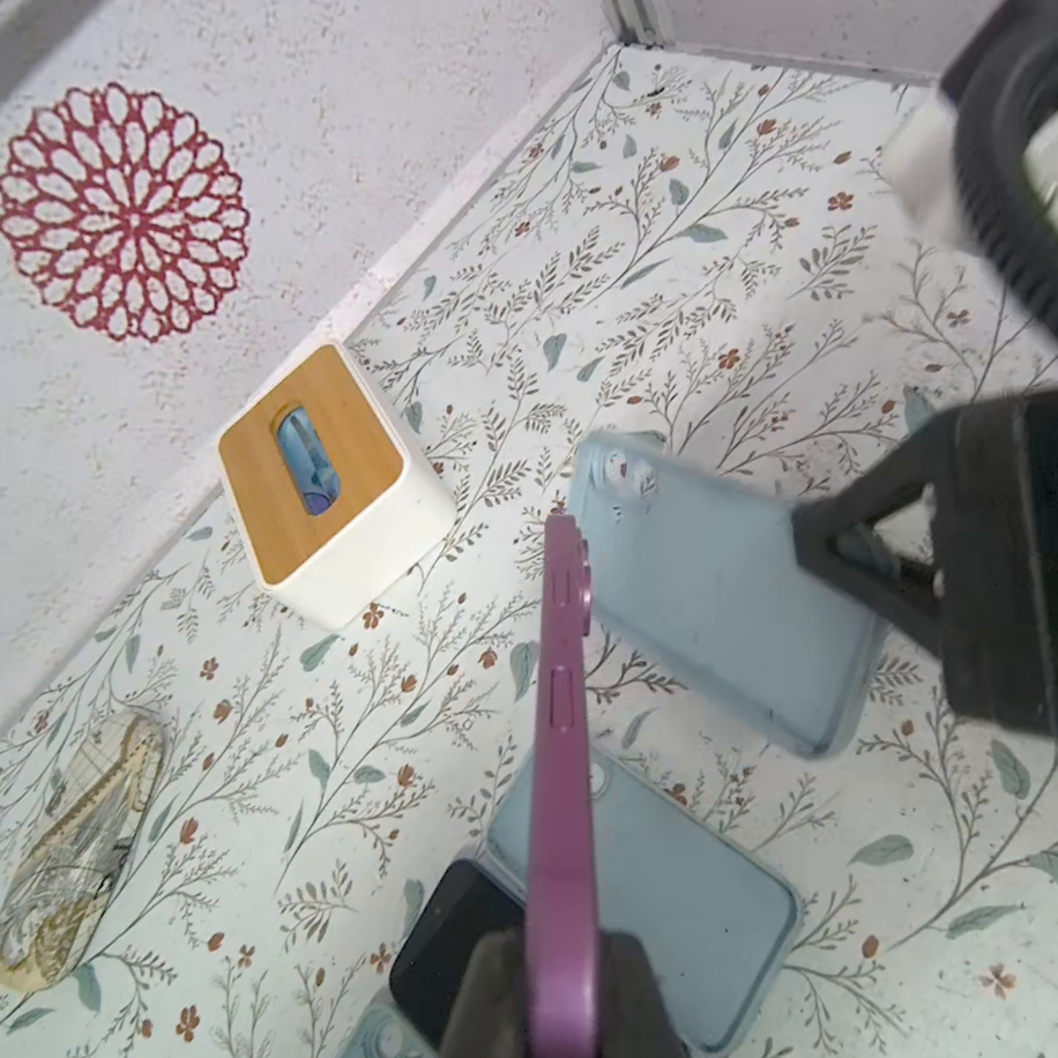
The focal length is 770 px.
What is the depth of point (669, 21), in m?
0.74
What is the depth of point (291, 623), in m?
0.55
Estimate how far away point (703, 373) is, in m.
0.49
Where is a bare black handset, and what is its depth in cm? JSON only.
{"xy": [474, 909], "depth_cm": 38.3}
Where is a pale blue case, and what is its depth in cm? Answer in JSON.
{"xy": [705, 591], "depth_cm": 28.6}
